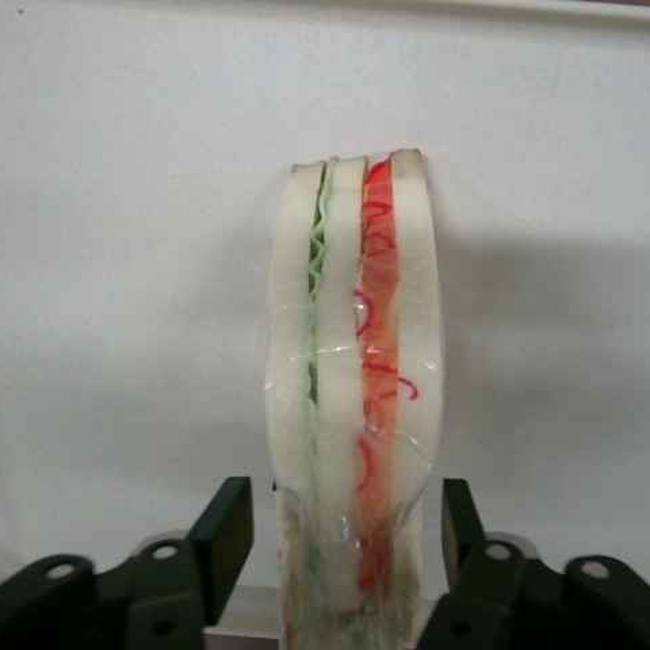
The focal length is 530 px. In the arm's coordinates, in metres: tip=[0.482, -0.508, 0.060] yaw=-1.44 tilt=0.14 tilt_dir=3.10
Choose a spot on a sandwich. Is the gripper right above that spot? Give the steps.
Sandwich: pixel (355, 393)
Going straight down, the gripper lands at: (349, 500)
Offset right in the picture ≈ 0.005 m
Offset up in the picture ≈ 0.043 m
Picture right, in the arm's axes = (cos(yaw), sin(yaw)) = (cos(-1.44), sin(-1.44)) = (0.130, -0.991)
Picture up, in the arm's axes = (-sin(yaw), cos(yaw)) = (0.991, 0.130)
Move = offset right * picture right + offset up * picture up = 0.005 * (0.130, -0.991) + 0.043 * (0.991, 0.130) = (0.043, 0.001) m
Goal = tip + move = (0.482, -0.508) + (0.043, 0.001) = (0.525, -0.507) m
Length of the move = sqrt(0.043^2 + 0.001^2) = 0.043 m
Lined up (within 0.02 m)? 0.043 >= 0.02, so no
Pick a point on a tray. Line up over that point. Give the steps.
Tray: pixel (627, 203)
Going straight down, the gripper lands at: (349, 500)
Offset right in the picture ≈ 0.099 m
Offset up in the picture ≈ 0.086 m
Picture right, in the arm's axes = (cos(yaw), sin(yaw)) = (cos(-1.44), sin(-1.44)) = (0.130, -0.991)
Picture up, in the arm's axes = (-sin(yaw), cos(yaw)) = (0.991, 0.130)
Move = offset right * picture right + offset up * picture up = 0.099 * (0.130, -0.991) + 0.086 * (0.991, 0.130) = (0.098, -0.087) m
Goal = tip + move = (0.482, -0.508) + (0.098, -0.087) = (0.580, -0.595) m
Length of the move = sqrt(0.098^2 + (-0.087)^2) = 0.131 m
Lined up already (within 0.02 m)? 0.131 >= 0.02, so no
